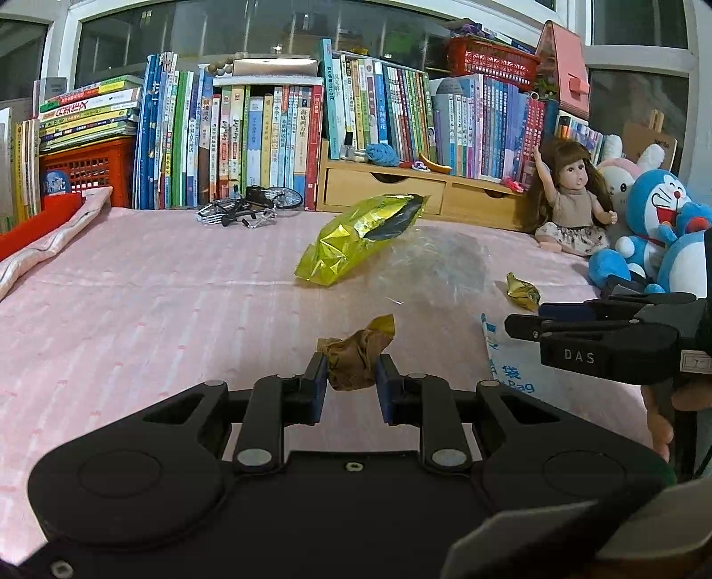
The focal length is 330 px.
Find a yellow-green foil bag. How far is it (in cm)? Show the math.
Location: (356, 237)
Opposite edges: (297, 279), (415, 193)
Size in the image = sqrt((415 - 297)^2 + (279 - 193)^2) = 146 px
True size ≈ 13.7 cm
Depth = focal length * true size / size in the image = 330 * 13.7 / 146 = 31.0 cm
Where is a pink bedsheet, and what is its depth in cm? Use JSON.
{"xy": [156, 290], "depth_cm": 28.8}
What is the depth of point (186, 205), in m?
0.577
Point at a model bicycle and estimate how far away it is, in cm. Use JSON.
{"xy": [249, 207], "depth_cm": 51.7}
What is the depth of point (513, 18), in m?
0.609
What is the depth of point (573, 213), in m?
0.564
